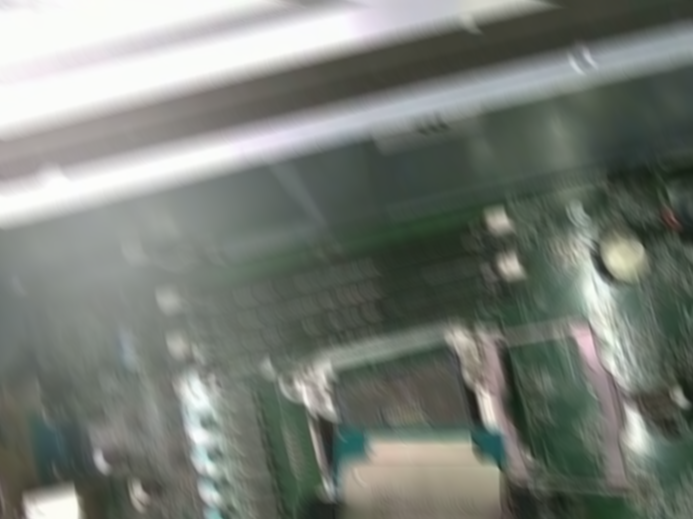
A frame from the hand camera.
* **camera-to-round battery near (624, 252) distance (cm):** 26.2
